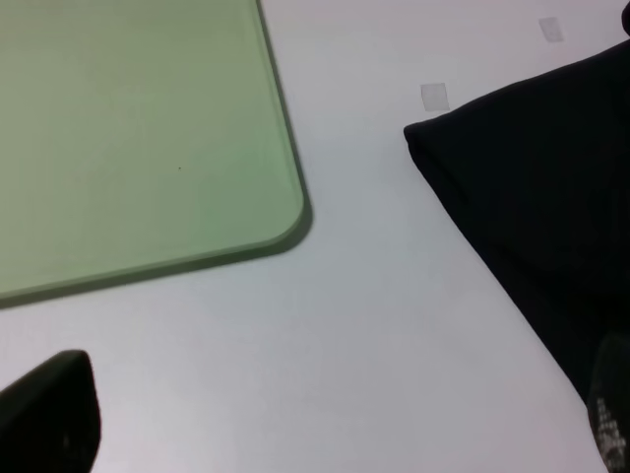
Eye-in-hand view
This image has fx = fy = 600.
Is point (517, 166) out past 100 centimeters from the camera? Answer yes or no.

no

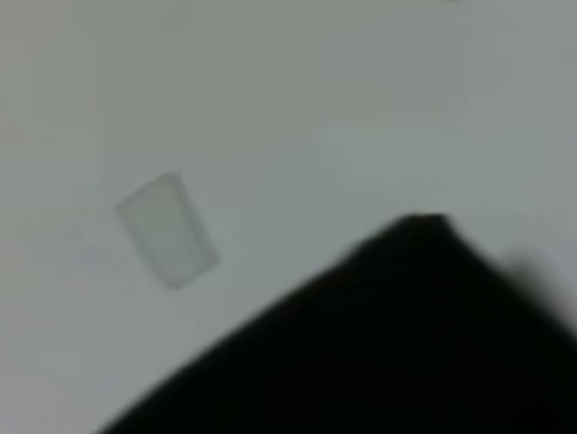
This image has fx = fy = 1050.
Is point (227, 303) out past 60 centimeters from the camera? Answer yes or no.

no

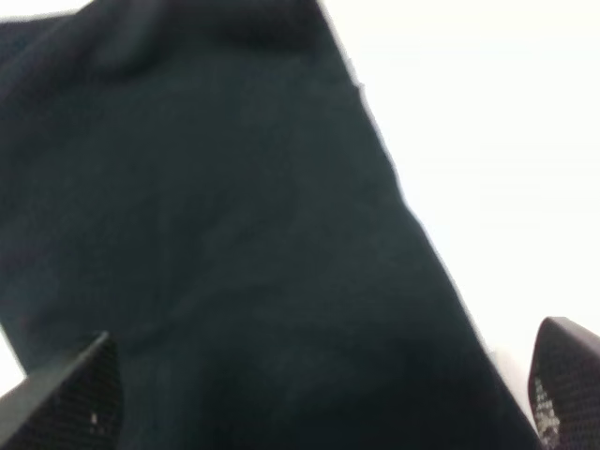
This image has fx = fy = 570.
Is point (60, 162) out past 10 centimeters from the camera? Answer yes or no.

yes

